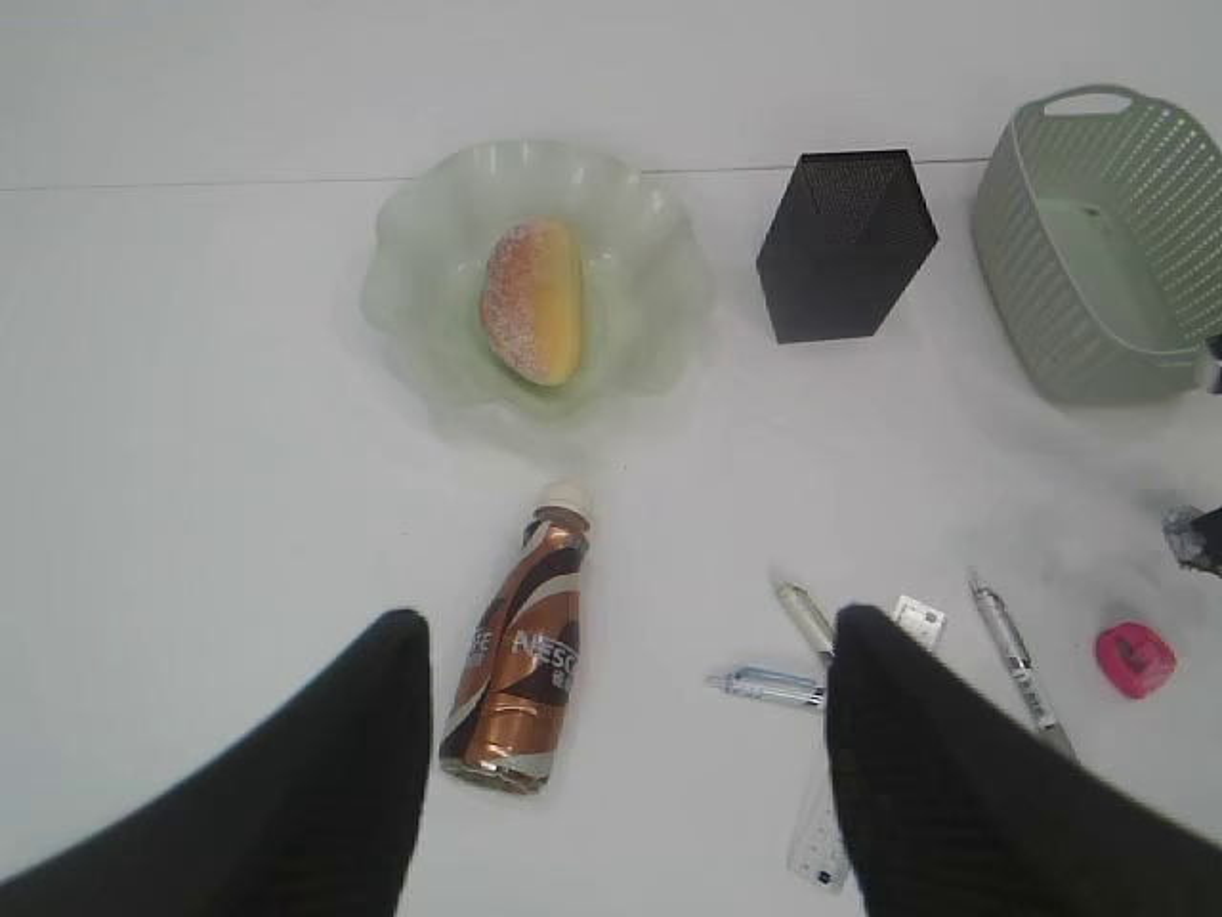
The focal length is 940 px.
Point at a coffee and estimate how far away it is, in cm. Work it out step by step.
Location: (526, 660)
Opposite edges: (487, 786), (570, 494)
Span in pixels = sqrt((570 - 487)**2 + (786 - 494)**2) = 304 px
Physical span ~ 15.9 cm
Distance = focal length * physical span / span in pixels = 940 * 15.9 / 304 = 49.2 cm
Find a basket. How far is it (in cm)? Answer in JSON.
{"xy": [1117, 258], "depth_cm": 71.1}
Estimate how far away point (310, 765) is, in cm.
8.2
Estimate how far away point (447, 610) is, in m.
0.54
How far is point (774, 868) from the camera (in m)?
0.50
